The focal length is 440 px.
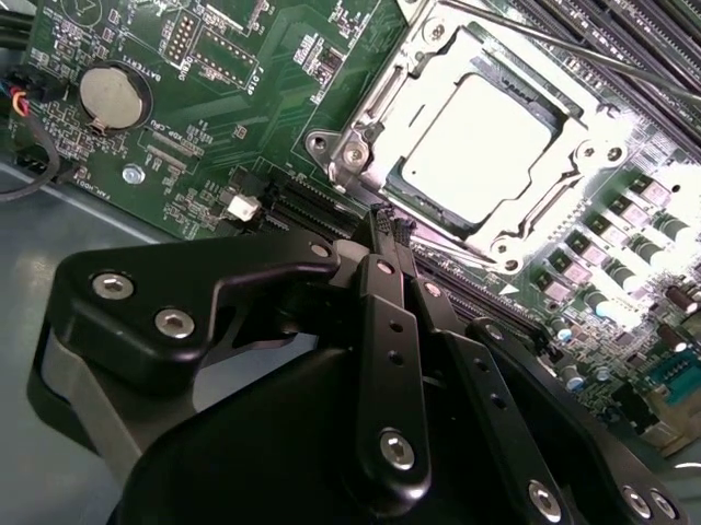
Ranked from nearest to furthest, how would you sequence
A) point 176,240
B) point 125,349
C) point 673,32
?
point 125,349 < point 673,32 < point 176,240

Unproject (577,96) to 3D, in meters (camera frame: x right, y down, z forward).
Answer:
(0.079, -0.056, 0.148)

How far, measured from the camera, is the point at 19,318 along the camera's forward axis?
0.595ft

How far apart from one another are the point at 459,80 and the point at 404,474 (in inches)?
4.83

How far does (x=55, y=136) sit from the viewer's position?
0.153 metres

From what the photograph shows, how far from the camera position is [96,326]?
0.224ft

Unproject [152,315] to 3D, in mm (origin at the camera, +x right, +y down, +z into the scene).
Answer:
(-33, 9, 73)

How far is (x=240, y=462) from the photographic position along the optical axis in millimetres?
62

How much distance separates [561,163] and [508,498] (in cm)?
12.6

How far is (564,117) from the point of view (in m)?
0.148

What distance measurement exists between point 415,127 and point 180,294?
100 mm

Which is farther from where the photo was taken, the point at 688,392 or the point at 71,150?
the point at 688,392

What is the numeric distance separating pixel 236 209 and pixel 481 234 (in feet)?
0.302

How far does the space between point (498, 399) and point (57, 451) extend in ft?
0.775

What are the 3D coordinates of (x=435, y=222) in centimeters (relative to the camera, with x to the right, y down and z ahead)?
(3.4, -1.4, 17.0)

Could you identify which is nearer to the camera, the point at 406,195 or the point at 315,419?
the point at 315,419

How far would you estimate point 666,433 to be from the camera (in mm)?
199

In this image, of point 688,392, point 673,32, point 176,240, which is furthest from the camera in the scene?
point 688,392

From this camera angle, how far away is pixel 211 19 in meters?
0.136

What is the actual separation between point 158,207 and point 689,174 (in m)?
0.205

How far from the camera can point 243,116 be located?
0.151 meters

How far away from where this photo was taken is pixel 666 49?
14.1cm

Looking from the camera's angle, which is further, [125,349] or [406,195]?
[406,195]
